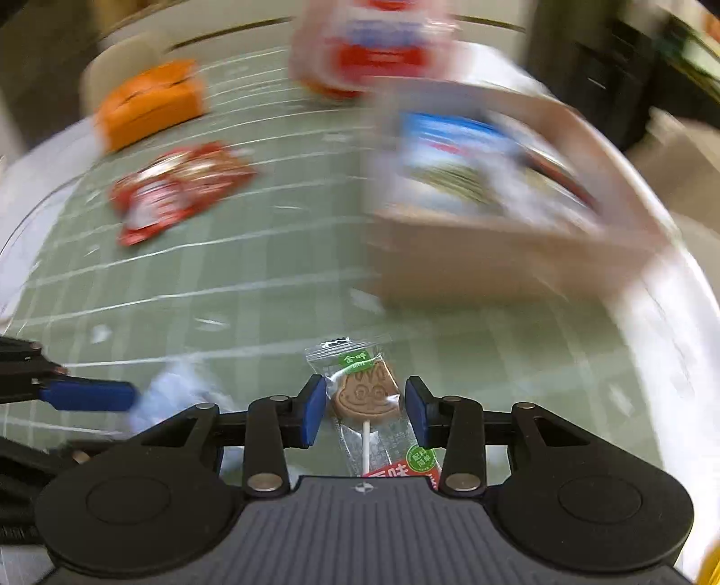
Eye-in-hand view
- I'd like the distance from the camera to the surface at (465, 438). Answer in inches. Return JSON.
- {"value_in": 2.9}
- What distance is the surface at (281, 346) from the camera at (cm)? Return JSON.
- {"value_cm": 18.7}
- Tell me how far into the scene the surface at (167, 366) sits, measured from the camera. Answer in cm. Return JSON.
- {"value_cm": 17.9}
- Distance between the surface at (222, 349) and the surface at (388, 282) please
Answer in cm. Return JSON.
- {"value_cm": 10.5}
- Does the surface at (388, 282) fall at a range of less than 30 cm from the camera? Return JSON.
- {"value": true}
